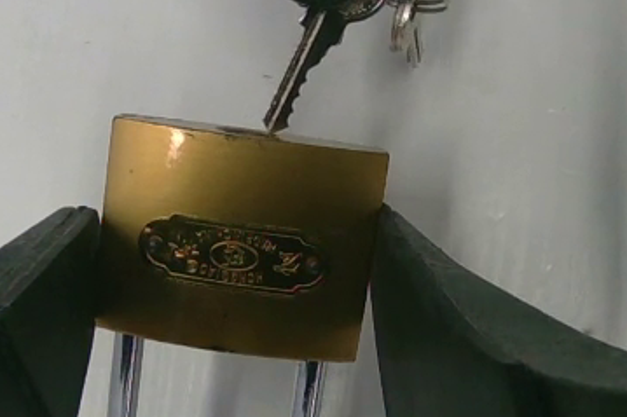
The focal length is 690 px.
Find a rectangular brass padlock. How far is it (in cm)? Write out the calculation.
Location: (238, 234)
Edges: (103, 224), (370, 257)
Size in pixels = √((370 − 103)² + (257 − 224)²) = 269 px
Real size ≈ 5.4 cm
Depth = focal length × real size ÷ size in pixels = 690 × 5.4 ÷ 269 = 13.9 cm
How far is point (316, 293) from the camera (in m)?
0.137
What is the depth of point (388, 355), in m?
0.127
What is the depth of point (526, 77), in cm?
19.2
